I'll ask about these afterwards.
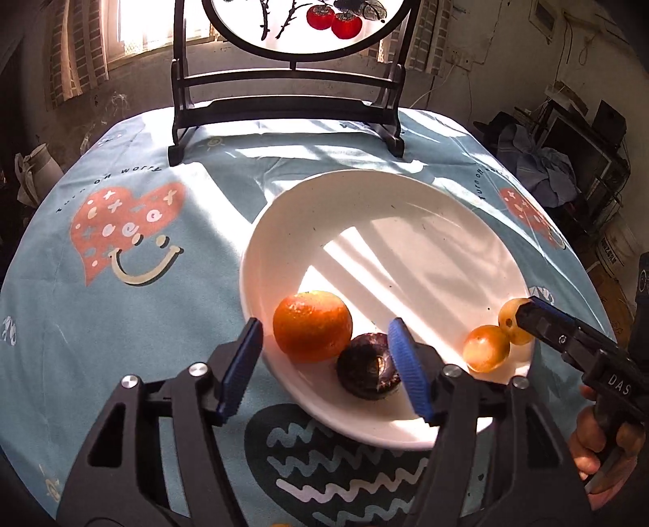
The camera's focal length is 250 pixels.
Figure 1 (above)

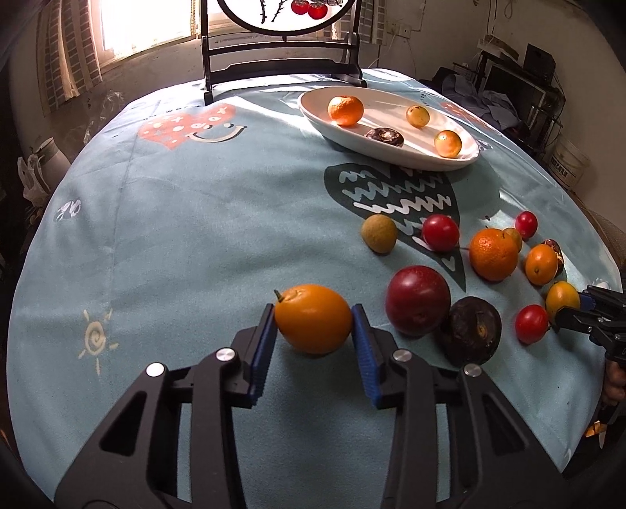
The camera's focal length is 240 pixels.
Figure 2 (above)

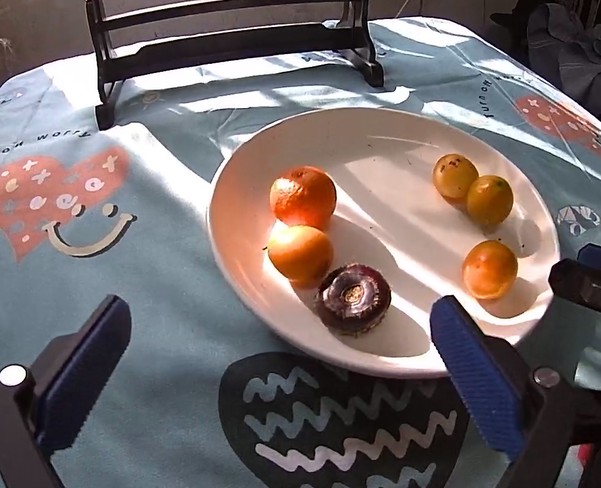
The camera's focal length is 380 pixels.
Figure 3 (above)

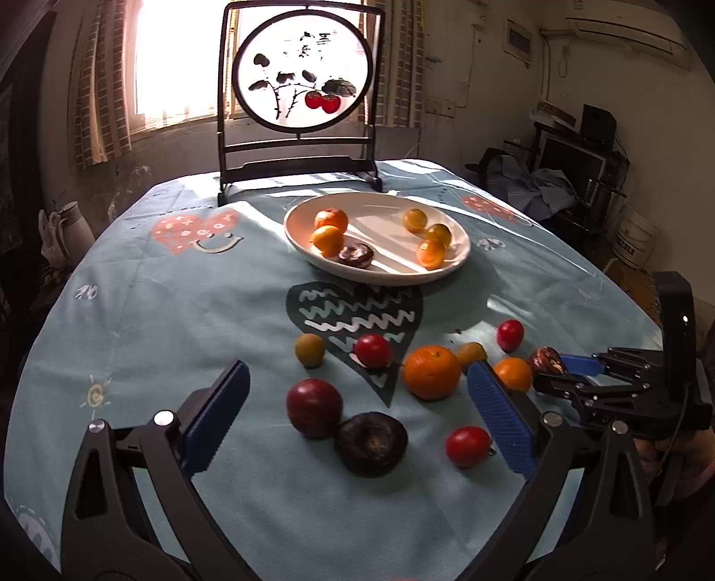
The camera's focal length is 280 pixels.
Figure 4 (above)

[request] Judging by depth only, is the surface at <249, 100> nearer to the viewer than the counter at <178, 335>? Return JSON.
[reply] {"answer": false}
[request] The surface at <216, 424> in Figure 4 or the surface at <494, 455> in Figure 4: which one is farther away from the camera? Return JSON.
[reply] {"answer": "surface at <494, 455> in Figure 4"}
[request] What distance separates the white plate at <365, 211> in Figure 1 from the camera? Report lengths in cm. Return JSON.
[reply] {"answer_cm": 25.1}
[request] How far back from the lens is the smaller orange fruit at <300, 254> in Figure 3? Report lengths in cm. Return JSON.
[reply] {"answer_cm": 21.8}
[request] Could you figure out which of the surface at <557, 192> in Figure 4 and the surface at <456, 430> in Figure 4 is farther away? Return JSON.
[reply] {"answer": "surface at <557, 192> in Figure 4"}
